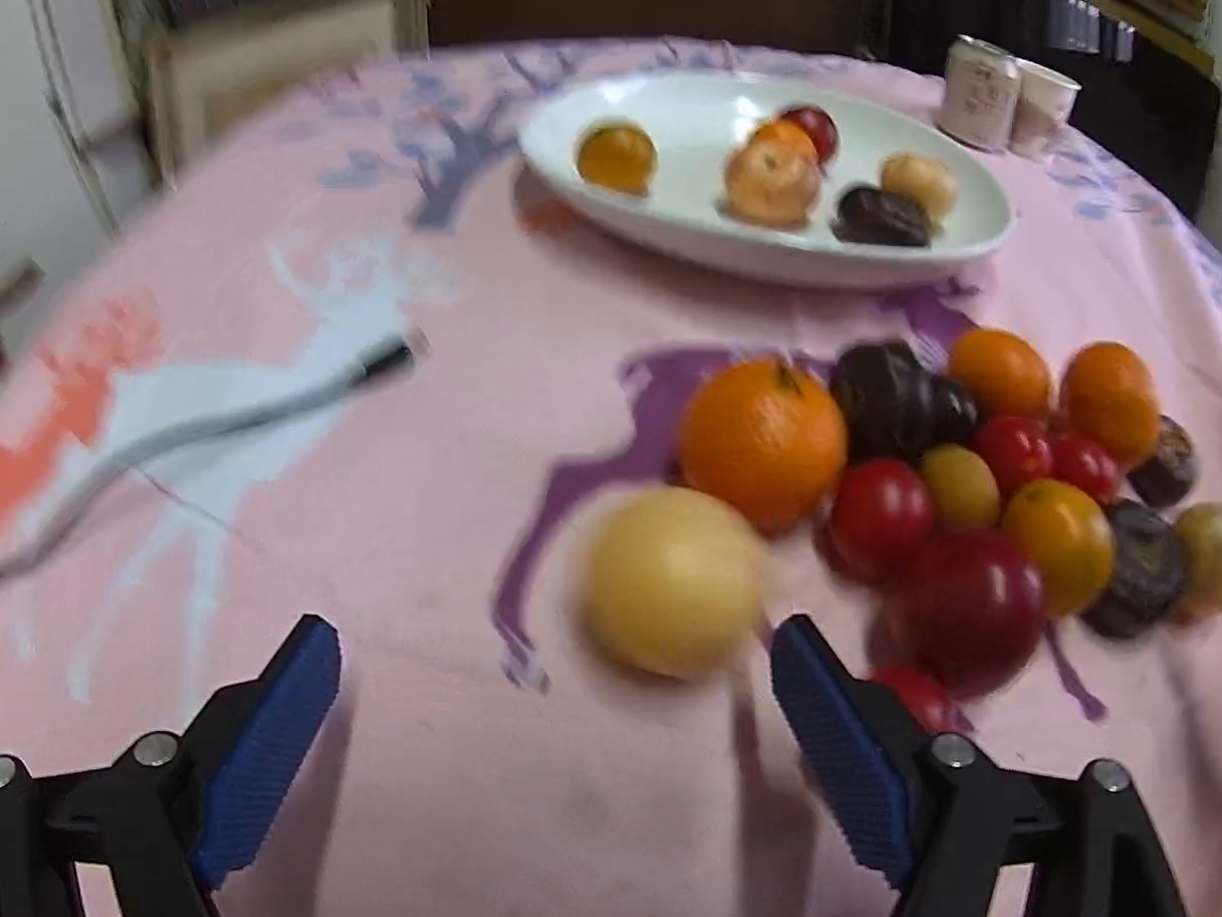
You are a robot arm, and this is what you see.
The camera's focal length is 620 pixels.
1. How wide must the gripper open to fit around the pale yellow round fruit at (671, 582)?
41 mm.
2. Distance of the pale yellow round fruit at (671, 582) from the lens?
121 mm.
